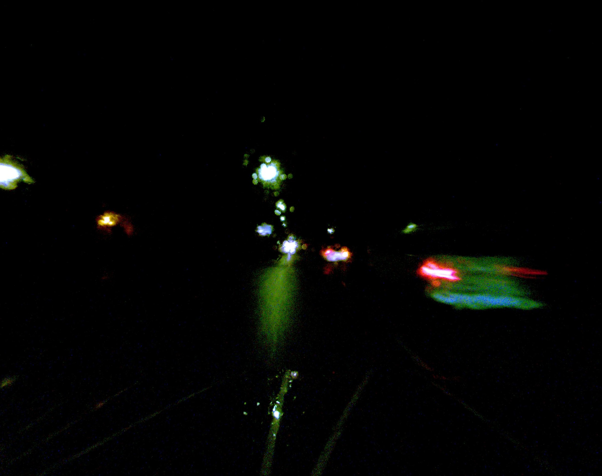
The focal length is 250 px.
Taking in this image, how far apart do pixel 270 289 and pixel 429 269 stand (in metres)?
5.41

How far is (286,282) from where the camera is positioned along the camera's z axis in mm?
10569

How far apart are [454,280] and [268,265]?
46.9ft

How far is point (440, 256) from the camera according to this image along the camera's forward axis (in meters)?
5.56

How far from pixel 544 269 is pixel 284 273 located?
10445mm

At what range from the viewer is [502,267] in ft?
14.0

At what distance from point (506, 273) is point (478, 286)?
1.60 feet

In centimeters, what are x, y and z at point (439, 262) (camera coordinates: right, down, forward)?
(266, 47, 492)

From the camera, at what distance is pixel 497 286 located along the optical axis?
4.25 metres

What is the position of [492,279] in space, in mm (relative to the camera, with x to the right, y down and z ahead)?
(3129, 672, 4235)

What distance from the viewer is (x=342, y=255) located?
19362 millimetres

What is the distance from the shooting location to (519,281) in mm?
4254

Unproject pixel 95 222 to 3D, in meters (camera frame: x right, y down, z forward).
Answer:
(-25.24, -1.95, 29.07)

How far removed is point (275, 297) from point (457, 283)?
4944 millimetres

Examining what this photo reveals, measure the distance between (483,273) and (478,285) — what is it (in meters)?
0.22

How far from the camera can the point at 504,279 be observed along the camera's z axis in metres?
4.18

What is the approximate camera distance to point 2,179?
11.9 ft

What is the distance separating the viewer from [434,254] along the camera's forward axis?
5.41 meters
